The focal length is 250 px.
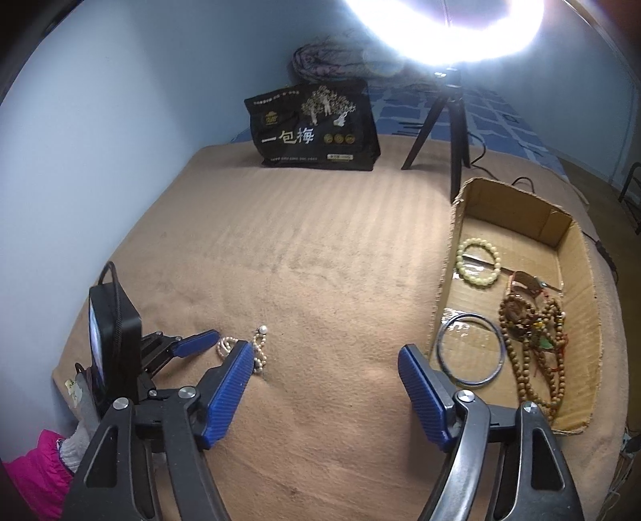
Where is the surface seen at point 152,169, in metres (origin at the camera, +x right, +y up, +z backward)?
(-0.442, 0.283, -0.483)

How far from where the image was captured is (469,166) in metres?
0.364

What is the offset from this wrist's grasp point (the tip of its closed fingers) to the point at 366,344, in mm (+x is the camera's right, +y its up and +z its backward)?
(40, -25, -94)

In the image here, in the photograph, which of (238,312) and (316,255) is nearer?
(238,312)

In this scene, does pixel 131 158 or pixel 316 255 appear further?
pixel 131 158

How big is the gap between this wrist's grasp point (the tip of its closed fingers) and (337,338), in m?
0.106

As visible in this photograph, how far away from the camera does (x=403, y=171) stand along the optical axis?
14.87 inches

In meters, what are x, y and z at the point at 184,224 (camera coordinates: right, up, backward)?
(-0.261, 0.102, -0.407)

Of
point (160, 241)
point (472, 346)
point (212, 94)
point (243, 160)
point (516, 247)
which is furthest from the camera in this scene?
point (212, 94)

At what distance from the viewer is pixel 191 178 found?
0.526 m

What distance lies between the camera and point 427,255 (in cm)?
26.8

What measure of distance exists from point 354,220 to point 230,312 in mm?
199

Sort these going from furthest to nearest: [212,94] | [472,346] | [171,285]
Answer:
[212,94]
[171,285]
[472,346]

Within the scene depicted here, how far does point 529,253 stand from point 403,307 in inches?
7.54

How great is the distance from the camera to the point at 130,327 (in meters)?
0.108

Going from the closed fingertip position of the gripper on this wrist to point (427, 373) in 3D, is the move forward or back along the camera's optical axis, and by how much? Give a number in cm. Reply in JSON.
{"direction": "back", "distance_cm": 4.0}

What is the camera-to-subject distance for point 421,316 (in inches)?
9.00

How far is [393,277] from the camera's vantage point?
26.1 cm

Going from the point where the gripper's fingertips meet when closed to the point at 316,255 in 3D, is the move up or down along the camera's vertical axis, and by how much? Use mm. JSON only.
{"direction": "up", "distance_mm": 65}

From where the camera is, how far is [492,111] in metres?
0.601

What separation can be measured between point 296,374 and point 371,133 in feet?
1.204

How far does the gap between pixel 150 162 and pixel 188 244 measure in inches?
13.52

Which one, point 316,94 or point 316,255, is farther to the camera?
point 316,94

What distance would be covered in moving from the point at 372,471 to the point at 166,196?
2.201 feet

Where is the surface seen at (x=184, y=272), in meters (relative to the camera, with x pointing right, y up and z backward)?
(-0.209, 0.010, -0.331)

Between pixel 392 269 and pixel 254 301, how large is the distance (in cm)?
16.0

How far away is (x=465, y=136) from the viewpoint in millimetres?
309
